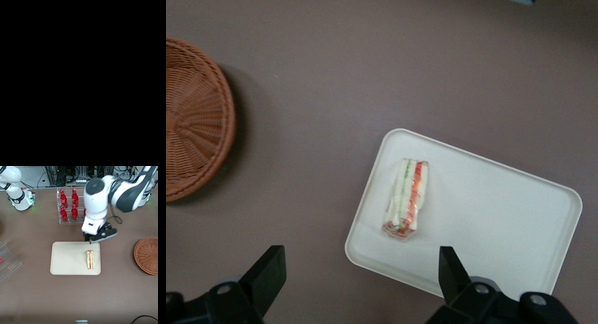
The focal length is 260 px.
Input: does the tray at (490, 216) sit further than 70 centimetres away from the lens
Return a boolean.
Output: False
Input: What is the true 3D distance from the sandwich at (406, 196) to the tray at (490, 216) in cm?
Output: 17.2
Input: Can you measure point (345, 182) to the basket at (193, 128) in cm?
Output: 30.6
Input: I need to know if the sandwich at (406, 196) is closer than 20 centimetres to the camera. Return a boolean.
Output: False
